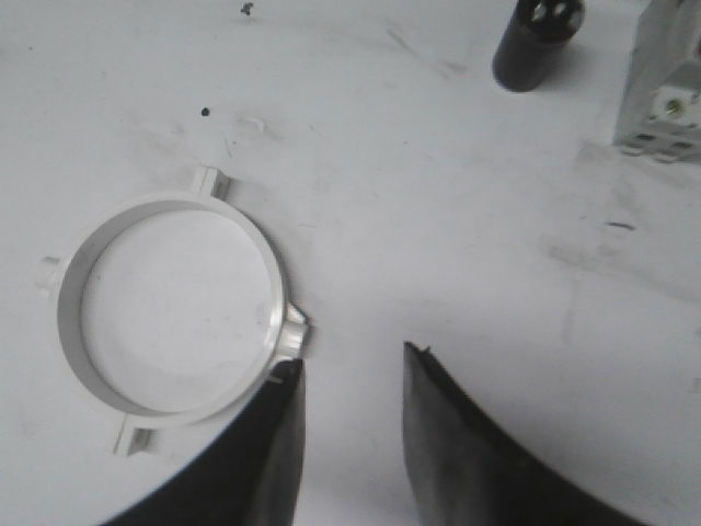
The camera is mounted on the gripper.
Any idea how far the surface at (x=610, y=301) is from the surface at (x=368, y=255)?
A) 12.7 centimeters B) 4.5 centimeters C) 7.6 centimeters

A

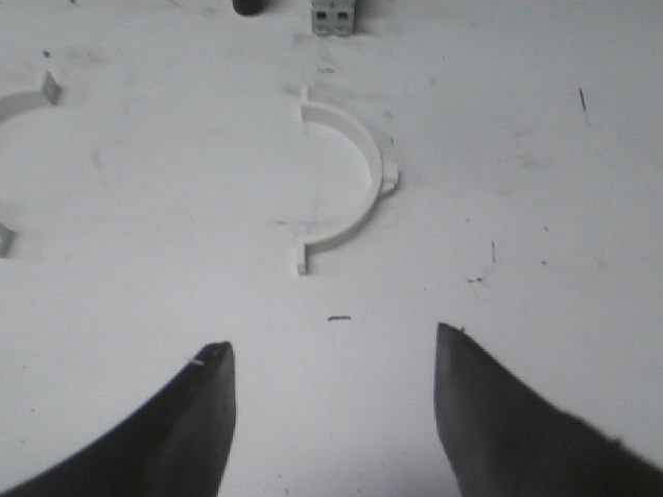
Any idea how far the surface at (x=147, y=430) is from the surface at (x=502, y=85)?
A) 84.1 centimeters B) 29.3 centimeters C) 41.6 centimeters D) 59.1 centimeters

C

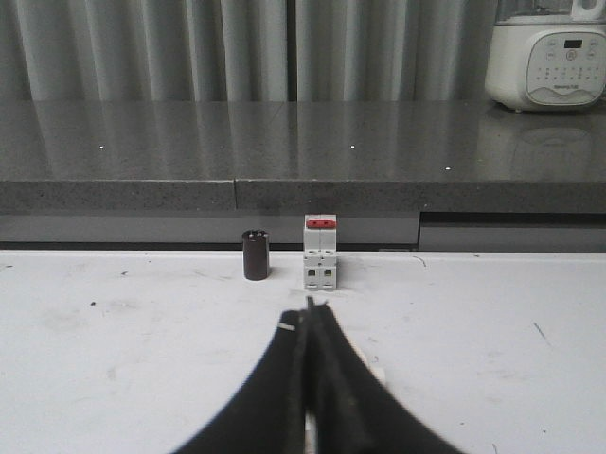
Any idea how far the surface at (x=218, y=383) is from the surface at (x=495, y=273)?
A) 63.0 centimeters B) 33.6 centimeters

B

